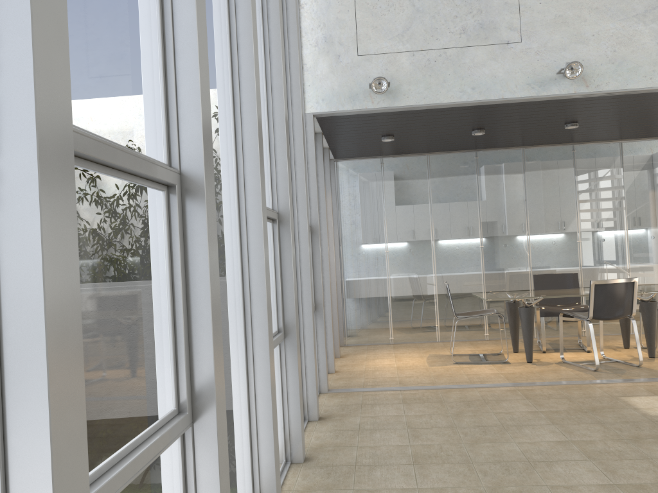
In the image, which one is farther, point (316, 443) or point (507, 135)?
point (507, 135)

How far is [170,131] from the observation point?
184 cm

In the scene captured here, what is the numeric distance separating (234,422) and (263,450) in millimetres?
363

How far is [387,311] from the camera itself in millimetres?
8133

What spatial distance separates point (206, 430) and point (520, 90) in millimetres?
4616

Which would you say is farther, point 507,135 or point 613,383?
point 507,135

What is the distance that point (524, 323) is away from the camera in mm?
6330

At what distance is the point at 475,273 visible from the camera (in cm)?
804

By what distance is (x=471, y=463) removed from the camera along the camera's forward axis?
3466mm

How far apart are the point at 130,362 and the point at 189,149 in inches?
28.2

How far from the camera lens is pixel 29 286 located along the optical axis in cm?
92

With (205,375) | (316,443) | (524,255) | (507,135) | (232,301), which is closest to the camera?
(205,375)

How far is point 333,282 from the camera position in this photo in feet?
23.9

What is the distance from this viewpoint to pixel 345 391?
5.44 meters

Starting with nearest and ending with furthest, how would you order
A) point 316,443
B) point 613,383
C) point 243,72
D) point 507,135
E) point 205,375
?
point 205,375 < point 243,72 < point 316,443 < point 613,383 < point 507,135

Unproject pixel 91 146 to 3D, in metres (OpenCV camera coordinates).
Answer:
(-0.53, -0.22, 1.27)

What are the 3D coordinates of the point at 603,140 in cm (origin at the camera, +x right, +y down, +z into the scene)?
(378, -146, 787)

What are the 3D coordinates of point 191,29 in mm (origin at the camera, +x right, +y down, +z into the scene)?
(-445, -703, 1846)

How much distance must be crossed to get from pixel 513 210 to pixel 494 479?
541cm

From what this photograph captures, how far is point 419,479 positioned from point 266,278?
1529 mm

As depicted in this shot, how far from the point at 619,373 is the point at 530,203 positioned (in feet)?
10.1

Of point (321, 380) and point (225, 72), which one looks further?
point (321, 380)

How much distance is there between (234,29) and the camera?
9.05ft
